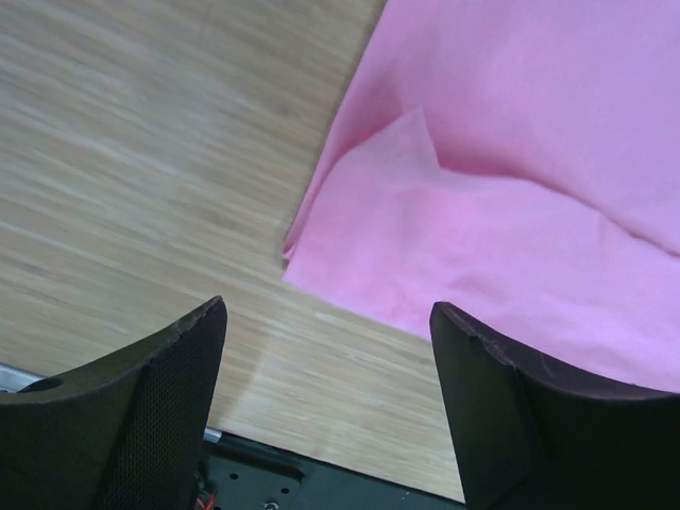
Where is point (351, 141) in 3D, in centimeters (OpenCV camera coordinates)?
(0.5, -5.9, 21.4)

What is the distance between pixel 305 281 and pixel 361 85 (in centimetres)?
11.2

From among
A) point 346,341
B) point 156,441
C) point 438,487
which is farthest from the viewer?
point 438,487

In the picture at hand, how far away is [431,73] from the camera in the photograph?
201 mm

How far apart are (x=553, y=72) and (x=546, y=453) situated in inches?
7.59

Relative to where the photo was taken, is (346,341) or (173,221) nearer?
(173,221)

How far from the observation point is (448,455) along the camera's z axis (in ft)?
1.03

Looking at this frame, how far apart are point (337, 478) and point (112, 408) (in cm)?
29.1

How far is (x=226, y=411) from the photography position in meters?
0.29

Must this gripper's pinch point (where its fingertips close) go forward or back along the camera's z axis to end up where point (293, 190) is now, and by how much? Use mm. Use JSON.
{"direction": "forward", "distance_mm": 75}

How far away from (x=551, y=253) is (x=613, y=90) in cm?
9.0

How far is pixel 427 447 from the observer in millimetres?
309

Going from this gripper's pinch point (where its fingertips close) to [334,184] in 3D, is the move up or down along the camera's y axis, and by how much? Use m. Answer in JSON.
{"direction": "up", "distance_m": 0.057}

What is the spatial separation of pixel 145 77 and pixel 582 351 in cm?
30.3

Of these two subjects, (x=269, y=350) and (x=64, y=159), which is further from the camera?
(x=269, y=350)

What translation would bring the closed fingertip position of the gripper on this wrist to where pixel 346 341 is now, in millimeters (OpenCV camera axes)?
(7, 35, 117)

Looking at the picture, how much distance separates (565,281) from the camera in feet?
0.82

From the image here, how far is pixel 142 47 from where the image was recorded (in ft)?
0.63

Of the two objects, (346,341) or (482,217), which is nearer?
(482,217)

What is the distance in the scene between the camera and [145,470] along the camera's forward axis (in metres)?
0.08

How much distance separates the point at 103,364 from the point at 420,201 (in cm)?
17.7

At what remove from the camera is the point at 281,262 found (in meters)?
0.24

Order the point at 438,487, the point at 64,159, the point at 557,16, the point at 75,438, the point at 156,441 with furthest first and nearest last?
the point at 438,487 → the point at 64,159 → the point at 557,16 → the point at 156,441 → the point at 75,438

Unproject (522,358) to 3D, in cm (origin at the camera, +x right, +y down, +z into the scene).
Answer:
(4.0, 2.2, 9.1)

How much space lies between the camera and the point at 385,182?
0.732 ft

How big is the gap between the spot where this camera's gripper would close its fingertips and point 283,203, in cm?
9.5

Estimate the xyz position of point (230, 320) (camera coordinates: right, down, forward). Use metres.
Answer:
(-0.069, 0.039, 0.258)
